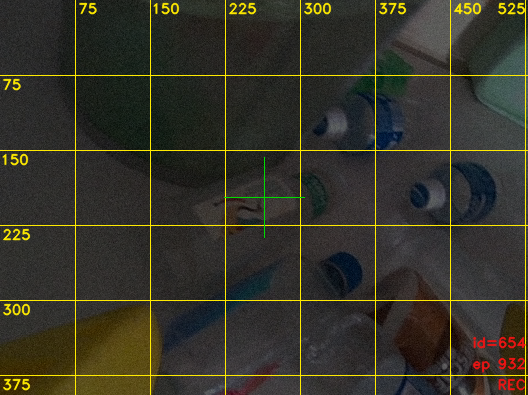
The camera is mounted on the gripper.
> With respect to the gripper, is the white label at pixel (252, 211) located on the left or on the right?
left
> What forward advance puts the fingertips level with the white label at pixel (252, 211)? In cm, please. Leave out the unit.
18.1
